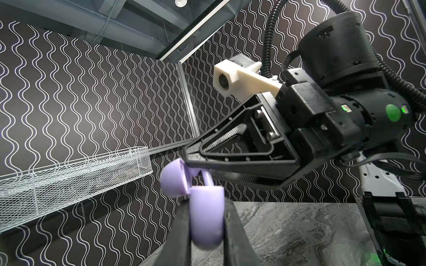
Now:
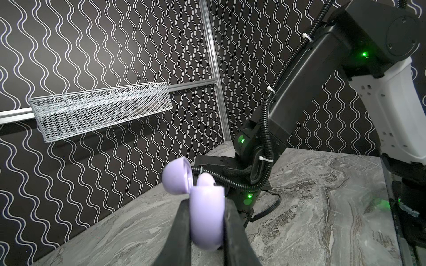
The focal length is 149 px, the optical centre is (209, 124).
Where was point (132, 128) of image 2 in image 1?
[106, 199]
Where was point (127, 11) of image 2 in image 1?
[114, 87]
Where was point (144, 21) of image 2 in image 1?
[129, 94]
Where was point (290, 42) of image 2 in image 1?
hidden
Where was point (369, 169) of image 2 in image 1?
[350, 217]
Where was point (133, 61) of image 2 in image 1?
[114, 128]
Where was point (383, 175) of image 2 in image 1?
[364, 223]
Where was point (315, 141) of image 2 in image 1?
[297, 192]
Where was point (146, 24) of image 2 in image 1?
[131, 96]
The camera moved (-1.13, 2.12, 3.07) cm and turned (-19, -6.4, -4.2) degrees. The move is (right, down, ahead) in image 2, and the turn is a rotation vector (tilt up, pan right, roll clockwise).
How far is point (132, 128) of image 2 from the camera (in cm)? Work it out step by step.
In image 1: (106, 199)
Lens distortion: small, but non-square pixels can throw off triangulation
Estimated depth ≈ 65.9 cm
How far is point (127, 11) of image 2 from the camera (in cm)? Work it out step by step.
In image 1: (114, 87)
Lens distortion: small, but non-square pixels can throw off triangulation
Estimated depth ≈ 65.1 cm
